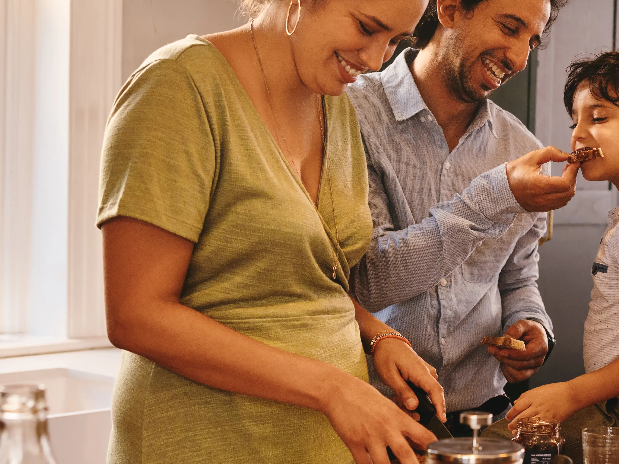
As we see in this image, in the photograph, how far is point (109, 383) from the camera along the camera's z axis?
2981 mm

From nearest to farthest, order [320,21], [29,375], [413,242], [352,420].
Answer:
[352,420] → [320,21] → [413,242] → [29,375]

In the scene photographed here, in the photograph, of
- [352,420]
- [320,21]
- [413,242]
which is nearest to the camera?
[352,420]

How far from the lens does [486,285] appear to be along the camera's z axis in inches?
88.1

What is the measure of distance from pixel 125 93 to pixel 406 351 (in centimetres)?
54

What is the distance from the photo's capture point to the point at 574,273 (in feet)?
11.3

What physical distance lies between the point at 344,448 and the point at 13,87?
2.05 meters

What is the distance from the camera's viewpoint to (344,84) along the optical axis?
169 cm

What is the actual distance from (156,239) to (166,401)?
232 mm

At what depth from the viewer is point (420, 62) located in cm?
227

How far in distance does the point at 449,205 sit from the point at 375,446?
78 centimetres

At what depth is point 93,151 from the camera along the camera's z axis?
3.27m

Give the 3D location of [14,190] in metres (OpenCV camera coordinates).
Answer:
(-0.81, -0.12, 3.39)

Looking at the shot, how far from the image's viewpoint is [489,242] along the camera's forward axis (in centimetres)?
221

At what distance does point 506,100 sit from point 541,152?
1.35 metres

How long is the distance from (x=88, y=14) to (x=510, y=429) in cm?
191

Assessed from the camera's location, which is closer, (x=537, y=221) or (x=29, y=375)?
(x=537, y=221)

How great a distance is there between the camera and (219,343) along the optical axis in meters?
1.50

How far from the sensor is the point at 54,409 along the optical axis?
10.4ft

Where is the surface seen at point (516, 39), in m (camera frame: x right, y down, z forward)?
(0.38, -0.36, 2.15)

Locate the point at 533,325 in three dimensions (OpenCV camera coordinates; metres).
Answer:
(0.42, 0.17, 2.16)

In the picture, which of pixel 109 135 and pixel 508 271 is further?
pixel 508 271

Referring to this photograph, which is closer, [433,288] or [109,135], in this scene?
[109,135]
